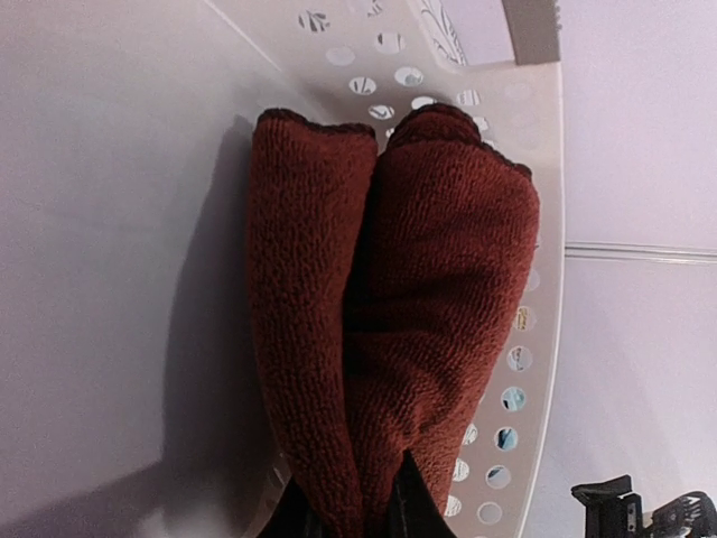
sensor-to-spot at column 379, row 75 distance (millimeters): 108
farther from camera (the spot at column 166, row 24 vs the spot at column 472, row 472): spot at column 472, row 472
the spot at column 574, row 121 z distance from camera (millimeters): 382
